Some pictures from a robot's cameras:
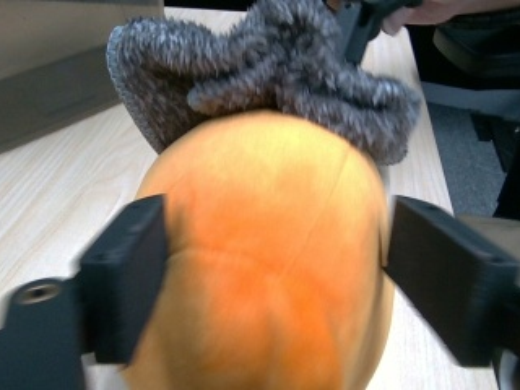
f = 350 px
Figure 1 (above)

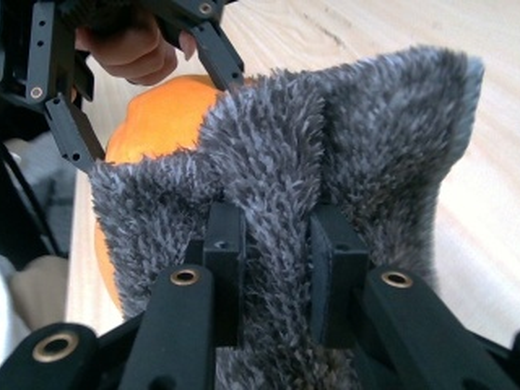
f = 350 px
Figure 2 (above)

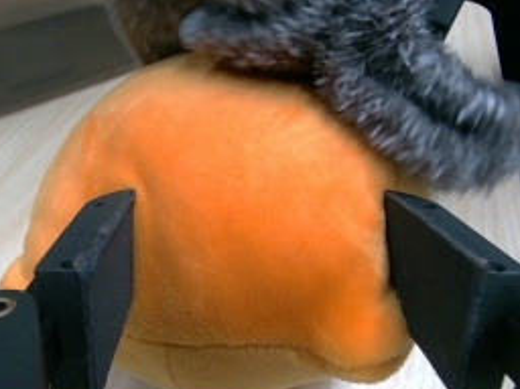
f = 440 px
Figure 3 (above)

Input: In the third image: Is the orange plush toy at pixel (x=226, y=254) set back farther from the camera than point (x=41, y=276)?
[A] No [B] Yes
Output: B
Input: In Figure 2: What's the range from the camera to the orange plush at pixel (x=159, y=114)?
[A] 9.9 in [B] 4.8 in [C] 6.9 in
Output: B
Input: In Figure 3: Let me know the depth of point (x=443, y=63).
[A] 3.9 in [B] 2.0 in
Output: A
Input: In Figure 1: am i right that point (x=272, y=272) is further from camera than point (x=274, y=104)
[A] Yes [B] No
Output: B
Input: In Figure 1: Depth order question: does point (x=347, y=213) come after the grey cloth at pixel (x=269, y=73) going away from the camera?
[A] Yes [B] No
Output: B
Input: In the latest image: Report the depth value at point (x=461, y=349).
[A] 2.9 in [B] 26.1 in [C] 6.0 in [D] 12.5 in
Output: A
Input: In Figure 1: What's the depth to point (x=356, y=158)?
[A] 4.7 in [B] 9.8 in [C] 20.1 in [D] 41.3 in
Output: A
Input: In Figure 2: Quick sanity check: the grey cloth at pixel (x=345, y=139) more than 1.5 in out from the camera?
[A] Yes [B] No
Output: A
